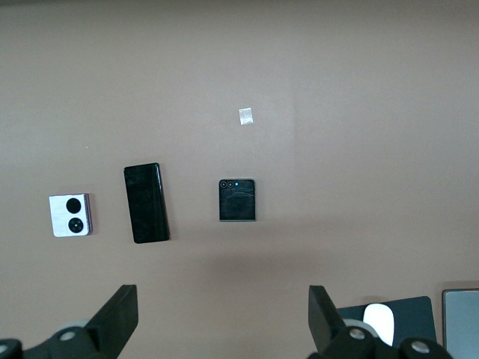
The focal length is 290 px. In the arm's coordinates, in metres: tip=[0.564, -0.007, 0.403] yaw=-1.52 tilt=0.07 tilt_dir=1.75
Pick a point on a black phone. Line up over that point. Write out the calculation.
Black phone: at (237, 199)
Going straight down, the gripper lands at: (250, 194)
Error right in the picture ≈ -0.025 m
Error up in the picture ≈ -0.009 m
Picture right, in the arm's axes = (cos(yaw), sin(yaw)) = (cos(-1.52), sin(-1.52)) = (0.051, -0.999)
Picture up, in the arm's axes = (-sin(yaw), cos(yaw)) = (0.999, 0.051)
Move = error right · picture right + error up · picture up = -0.025 · (0.051, -0.999) + (-0.009) · (0.999, 0.051) = (-0.010, 0.025) m
Goal = tip + move = (0.564, -0.007) + (-0.010, 0.025) = (0.554, 0.018) m
Length of the move = √((-0.010)² + 0.025²) = 0.027 m
Lined up to begin with (within 0.02 m)? 0.027 ≥ 0.02, so no
